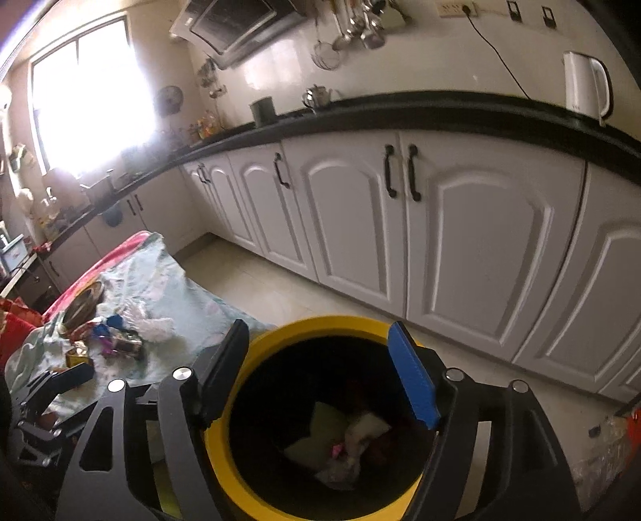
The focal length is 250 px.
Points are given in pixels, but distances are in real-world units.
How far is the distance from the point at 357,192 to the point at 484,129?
14.49 inches

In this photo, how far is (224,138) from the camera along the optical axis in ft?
3.73

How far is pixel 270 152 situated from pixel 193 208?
1.18 m

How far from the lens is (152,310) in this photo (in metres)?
0.35

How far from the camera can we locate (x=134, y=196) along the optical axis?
1.29m

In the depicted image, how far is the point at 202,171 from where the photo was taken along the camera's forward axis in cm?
124.2

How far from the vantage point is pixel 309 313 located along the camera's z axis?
41.15 inches

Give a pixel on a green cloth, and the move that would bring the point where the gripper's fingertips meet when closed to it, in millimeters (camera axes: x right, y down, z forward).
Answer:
(324,431), offset (10, 264, 237)

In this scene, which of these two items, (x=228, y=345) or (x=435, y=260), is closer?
(x=228, y=345)

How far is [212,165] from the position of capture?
1.13 m

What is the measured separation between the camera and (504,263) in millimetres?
422

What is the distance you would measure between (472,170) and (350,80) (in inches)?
35.28

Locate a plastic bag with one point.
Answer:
(601,445)

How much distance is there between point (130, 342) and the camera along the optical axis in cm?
25.5

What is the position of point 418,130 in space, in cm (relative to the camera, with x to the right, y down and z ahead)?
(19.7, -26.2, 40.4)

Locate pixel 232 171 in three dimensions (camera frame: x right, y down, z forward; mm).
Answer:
(-391, -414, 1011)

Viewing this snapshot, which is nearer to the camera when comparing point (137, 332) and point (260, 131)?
point (137, 332)

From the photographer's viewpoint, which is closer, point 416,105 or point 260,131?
point 416,105

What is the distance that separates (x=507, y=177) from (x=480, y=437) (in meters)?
0.66
